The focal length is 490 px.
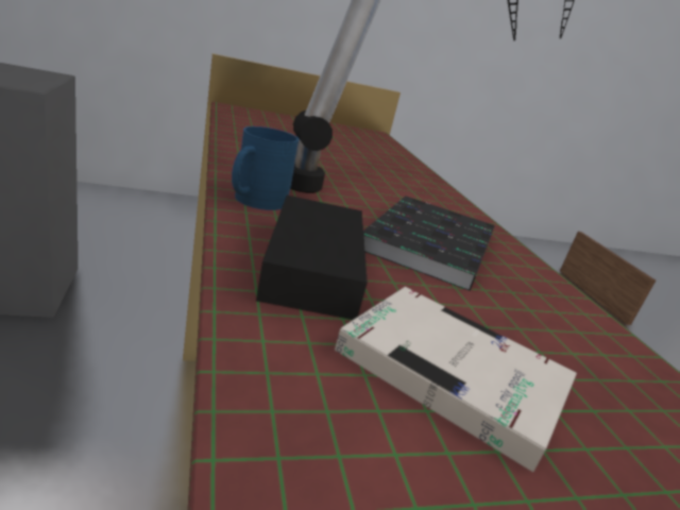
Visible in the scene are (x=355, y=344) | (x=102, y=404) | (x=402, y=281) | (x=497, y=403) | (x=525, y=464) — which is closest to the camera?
(x=525, y=464)

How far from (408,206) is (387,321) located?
36.2cm

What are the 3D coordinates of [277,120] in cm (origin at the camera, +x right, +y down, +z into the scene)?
(-16.3, -35.2, 127.5)

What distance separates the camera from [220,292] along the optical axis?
1.570 feet

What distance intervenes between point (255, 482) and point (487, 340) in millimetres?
258

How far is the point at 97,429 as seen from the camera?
1357 mm

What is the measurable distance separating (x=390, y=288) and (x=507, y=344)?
0.15 m

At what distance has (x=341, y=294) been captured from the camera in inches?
18.61

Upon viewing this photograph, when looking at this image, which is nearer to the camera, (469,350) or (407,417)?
(407,417)

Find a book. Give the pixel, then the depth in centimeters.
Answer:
[430,240], 66.6 centimeters

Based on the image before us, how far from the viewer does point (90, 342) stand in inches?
65.48

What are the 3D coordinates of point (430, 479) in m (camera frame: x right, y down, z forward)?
(0.061, 0.152, 0.328)

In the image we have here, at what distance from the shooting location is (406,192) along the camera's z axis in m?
0.93

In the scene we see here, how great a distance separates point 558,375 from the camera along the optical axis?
43.3 centimetres

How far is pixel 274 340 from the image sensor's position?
0.43 m

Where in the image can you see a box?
[316,259]

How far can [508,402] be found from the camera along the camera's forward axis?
1.259 feet

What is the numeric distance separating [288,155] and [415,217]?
0.703ft

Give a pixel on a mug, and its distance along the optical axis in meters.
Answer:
(264, 167), 0.669 meters

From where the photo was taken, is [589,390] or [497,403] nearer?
[497,403]
